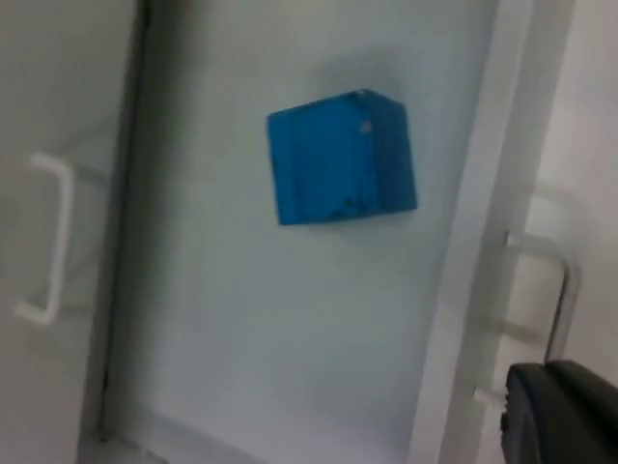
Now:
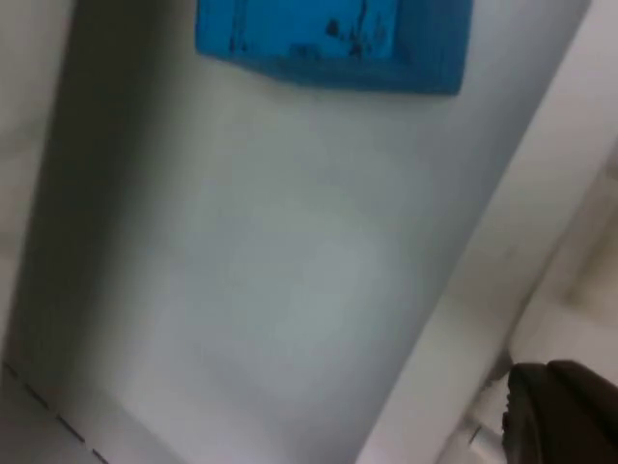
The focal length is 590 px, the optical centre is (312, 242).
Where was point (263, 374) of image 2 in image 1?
[226, 373]
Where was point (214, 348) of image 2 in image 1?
[197, 365]
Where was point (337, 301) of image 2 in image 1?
[255, 320]
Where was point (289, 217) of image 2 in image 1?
[223, 280]
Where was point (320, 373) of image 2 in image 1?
[254, 363]
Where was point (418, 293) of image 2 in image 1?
[292, 305]
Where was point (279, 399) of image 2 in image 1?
[237, 385]
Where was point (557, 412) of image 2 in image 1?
on the gripper
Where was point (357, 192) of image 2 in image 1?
[254, 259]
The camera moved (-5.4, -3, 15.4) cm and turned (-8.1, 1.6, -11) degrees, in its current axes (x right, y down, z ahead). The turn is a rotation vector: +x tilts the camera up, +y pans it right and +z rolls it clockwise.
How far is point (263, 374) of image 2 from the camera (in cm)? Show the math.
Match in image 1: (226, 373)
Lens distortion: small
Without the rotation = (226, 373) rotated by (8.1, -1.6, 11) degrees = (196, 269)
Shift in y = 269 - 374 = -105 px
Pixels from centre = 269 - 242 = 27 px
Depth = (focal length × move down - pixels from centre × move ahead) / shift = (590 × (-3) - 27 × 15.4) / (-105) = (-1770 - 415.8) / (-105) = -2185.8 / (-105) = 20.8 cm
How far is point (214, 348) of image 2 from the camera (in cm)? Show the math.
Match in image 1: (197, 365)
Lens distortion: small
Without the rotation = (197, 365) rotated by (8.1, -1.6, 11) degrees = (169, 256)
Shift in y = 256 - 348 = -92 px
Pixels from centre = 256 - 242 = 14 px
Depth = (focal length × move down - pixels from centre × move ahead) / shift = (590 × (-3) - 14 × 15.4) / (-92) = (-1770 - 215.6) / (-92) = -1985.6 / (-92) = 21.6 cm
